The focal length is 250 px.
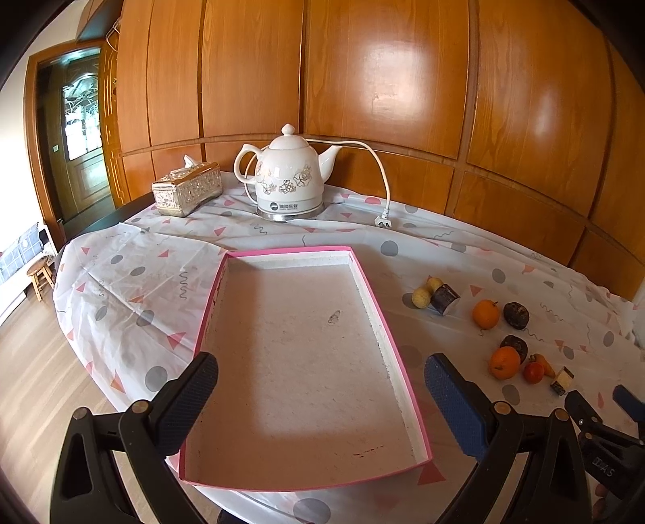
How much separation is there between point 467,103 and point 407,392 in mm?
533

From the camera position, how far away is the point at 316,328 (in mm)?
272

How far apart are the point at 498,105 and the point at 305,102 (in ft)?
1.456

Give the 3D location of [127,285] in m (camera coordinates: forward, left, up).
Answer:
(0.319, 0.321, -0.007)

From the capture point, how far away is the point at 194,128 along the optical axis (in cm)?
63.8

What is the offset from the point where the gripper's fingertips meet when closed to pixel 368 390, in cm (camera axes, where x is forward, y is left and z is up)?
(8.2, -4.5, -6.7)

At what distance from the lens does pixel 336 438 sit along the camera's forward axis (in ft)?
0.573

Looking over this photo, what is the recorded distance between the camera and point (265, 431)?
17.7 centimetres

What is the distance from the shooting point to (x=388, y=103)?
415mm

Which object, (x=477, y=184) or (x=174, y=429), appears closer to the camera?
(x=174, y=429)

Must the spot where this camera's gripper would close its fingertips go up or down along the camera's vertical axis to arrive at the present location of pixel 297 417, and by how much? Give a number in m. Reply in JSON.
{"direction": "down", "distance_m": 0.083}

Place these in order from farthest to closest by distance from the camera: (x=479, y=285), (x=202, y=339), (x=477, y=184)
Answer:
(x=477, y=184) > (x=479, y=285) > (x=202, y=339)

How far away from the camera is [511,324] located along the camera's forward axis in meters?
0.285

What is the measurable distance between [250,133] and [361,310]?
592mm

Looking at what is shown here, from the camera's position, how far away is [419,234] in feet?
1.531

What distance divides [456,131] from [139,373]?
0.662 metres

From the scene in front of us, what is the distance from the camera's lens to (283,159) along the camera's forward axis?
43.3 centimetres

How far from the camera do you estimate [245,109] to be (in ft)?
1.792

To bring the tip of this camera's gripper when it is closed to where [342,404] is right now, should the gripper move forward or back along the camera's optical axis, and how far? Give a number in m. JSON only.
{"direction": "forward", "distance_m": 0.071}

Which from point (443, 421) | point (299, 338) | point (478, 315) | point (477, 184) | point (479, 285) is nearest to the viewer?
point (443, 421)

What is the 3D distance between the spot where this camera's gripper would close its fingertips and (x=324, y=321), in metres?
0.151

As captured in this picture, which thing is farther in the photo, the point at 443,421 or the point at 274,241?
the point at 274,241

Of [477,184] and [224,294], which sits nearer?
[224,294]

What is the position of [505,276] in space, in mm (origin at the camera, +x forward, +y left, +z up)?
(369, -344, 8)

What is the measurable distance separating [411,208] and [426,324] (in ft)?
1.058

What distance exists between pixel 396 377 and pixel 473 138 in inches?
19.28

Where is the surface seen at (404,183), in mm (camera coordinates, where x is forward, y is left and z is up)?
(508, -191, 220)
